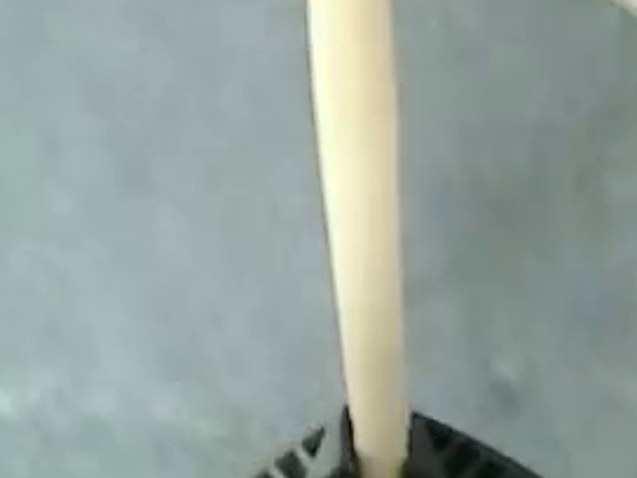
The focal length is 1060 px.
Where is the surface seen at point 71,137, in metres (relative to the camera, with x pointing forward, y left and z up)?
(0.258, 0.057, 0.024)

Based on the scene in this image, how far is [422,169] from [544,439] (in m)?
0.071

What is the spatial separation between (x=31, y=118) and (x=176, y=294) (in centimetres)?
5.3

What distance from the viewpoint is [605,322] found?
0.808 feet

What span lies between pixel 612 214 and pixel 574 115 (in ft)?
0.081

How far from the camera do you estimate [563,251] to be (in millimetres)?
247

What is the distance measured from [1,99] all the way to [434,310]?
0.112 m

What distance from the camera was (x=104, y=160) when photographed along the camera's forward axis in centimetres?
25.7

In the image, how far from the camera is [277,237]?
25.4cm

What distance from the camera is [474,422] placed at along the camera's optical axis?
25.1 cm

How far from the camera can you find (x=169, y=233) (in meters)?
0.256

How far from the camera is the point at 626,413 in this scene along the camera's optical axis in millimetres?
247

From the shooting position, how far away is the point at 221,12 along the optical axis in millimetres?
252

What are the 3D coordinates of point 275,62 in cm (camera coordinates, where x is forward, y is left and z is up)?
(25.1, 1.0, 4.1)

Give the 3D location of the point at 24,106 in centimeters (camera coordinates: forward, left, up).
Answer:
(25.8, 6.8, 3.1)

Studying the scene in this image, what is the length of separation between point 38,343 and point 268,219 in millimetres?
62

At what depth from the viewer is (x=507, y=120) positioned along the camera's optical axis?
9.70 inches

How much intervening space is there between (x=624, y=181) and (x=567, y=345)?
41 mm
